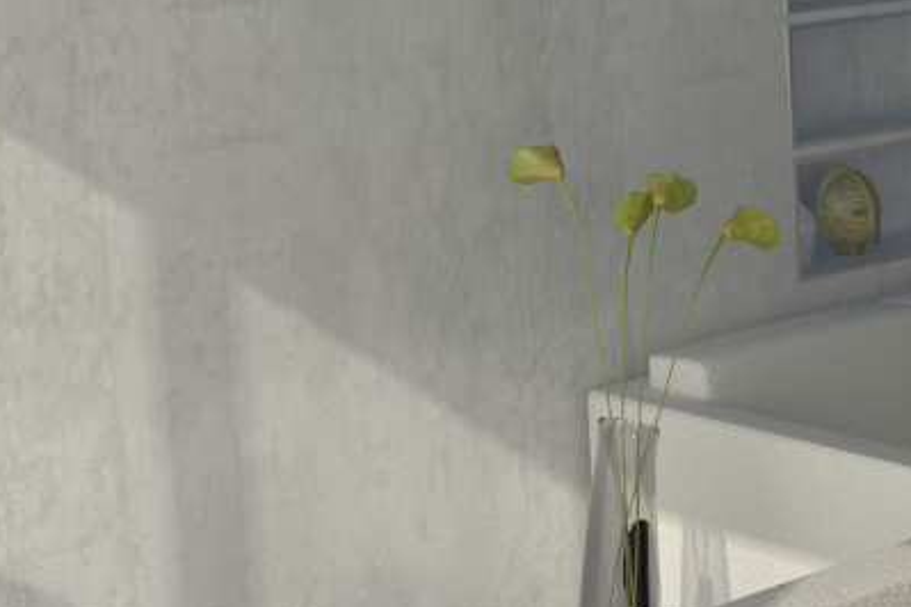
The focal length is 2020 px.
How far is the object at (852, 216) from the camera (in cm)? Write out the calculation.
Edges: (848, 166), (848, 255)
Physical size ≈ 17.6 cm
Size in the image = 255 - 166 = 89 px
Depth = focal length · physical size / size in the image = 2020 · 17.6 / 89 = 399.5 cm
